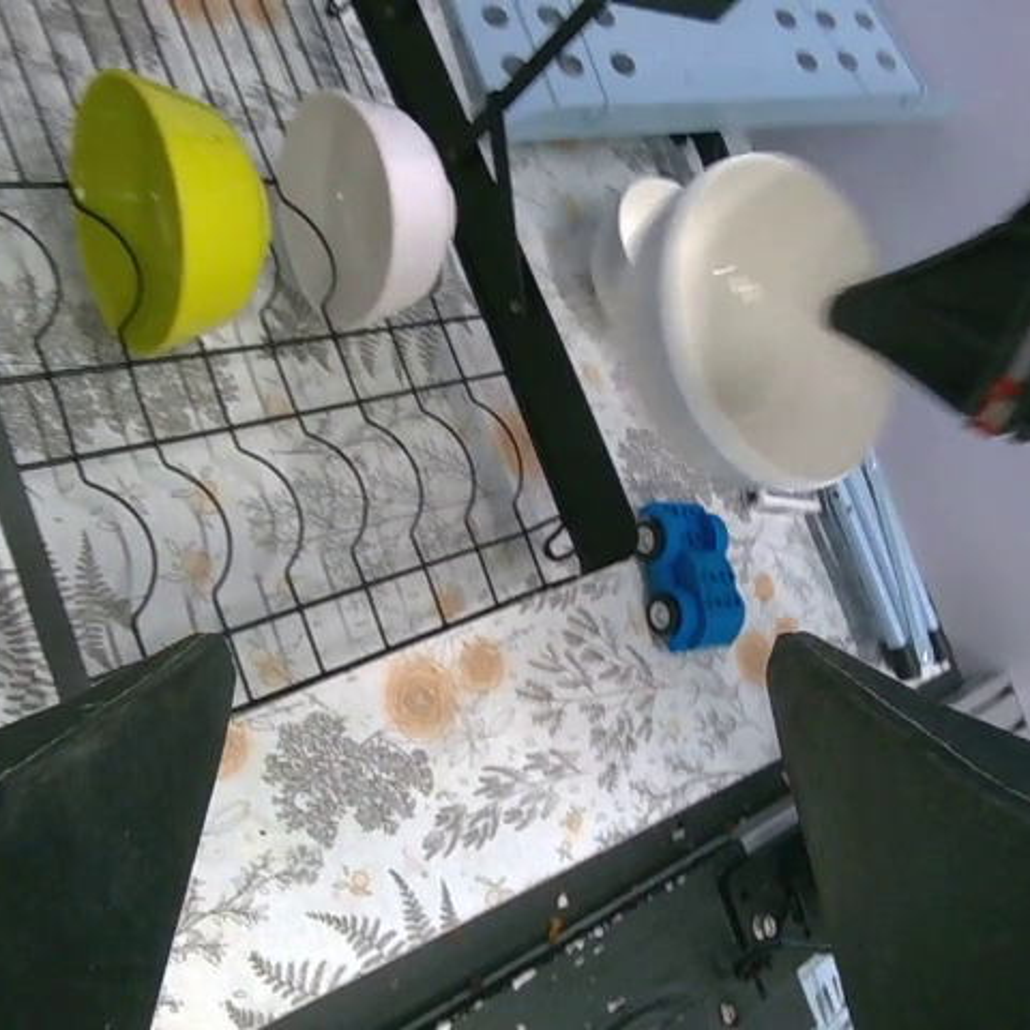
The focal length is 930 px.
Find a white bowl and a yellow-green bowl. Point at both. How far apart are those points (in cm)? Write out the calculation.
White bowl: pixel (359, 172), depth ≈ 42.6 cm
Yellow-green bowl: pixel (164, 170), depth ≈ 37.3 cm
Difference in the image plane ≈ 7.3 cm
Depth difference = 42.6 − 37.3 = 5.3 cm
Distance = √(difference in the image plane² + depth difference²) = √(7.3² + 5.3²) = 9.0 cm
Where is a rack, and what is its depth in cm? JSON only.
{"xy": [303, 488], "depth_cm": 46.2}
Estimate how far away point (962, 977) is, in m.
0.087
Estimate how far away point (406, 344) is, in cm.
52.7
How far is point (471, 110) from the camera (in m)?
0.620
